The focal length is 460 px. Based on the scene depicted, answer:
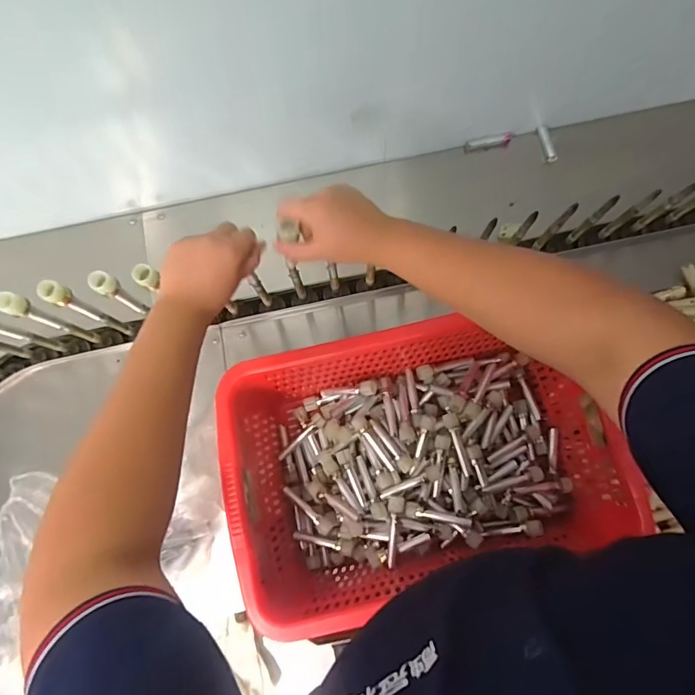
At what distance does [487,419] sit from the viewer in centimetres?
72.5

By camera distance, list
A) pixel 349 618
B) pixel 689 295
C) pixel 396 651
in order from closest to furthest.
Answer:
pixel 396 651 < pixel 349 618 < pixel 689 295

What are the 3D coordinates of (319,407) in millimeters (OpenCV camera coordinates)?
(-48, 102, 777)

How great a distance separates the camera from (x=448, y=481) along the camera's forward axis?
707 millimetres

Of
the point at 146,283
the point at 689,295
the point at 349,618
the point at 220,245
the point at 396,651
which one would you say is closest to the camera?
the point at 396,651

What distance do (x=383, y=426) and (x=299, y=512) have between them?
19.4cm

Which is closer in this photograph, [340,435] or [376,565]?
[376,565]

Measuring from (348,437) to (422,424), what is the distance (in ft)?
0.391

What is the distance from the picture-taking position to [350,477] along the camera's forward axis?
2.353ft

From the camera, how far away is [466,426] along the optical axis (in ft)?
2.391

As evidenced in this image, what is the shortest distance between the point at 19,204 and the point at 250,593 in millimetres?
748

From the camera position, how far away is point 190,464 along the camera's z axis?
62.5 centimetres

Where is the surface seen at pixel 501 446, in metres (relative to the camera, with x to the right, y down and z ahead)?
(0.245, 0.157, 0.735)

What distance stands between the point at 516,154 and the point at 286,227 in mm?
506

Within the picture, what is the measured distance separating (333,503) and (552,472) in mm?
342

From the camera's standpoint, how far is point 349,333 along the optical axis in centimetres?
78.7

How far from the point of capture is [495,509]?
2.249 ft

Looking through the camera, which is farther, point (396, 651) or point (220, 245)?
point (220, 245)

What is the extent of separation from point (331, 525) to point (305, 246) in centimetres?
45.2

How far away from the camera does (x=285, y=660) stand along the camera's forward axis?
0.737 meters

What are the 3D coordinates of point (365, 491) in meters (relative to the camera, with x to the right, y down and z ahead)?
(0.028, 0.221, 0.711)

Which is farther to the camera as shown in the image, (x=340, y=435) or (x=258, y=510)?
(x=340, y=435)

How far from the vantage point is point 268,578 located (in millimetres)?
624
